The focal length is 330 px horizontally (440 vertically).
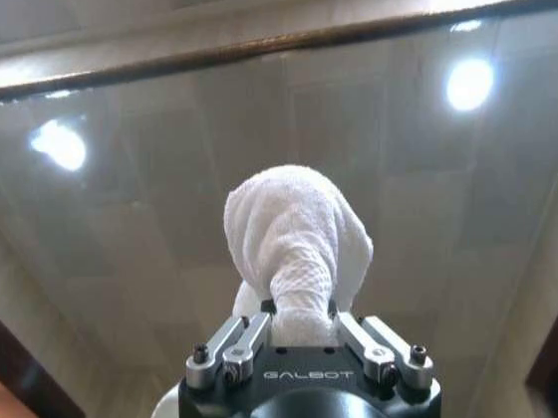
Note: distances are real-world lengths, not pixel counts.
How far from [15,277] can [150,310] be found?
0.588 m

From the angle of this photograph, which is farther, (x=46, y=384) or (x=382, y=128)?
(x=46, y=384)

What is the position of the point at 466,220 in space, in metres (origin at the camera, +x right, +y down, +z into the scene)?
(0.697, 0.031, 1.183)

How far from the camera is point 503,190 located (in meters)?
1.114

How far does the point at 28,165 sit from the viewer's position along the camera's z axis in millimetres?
1196

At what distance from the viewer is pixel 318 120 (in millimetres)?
1031

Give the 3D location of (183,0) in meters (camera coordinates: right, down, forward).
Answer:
(-0.265, -0.436, 0.883)

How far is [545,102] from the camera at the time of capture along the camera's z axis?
957mm

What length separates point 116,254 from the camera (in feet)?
4.587

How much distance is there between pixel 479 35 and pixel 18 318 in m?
1.958

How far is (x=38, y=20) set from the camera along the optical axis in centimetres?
93.9

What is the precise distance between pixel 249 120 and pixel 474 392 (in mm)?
1654

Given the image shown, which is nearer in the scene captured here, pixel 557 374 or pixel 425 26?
pixel 425 26

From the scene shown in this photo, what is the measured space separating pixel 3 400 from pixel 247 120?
165.4 cm

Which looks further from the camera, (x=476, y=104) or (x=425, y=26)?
(x=476, y=104)

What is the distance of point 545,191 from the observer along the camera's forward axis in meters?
1.103

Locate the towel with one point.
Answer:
(298, 244)

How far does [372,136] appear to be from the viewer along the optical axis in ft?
3.432
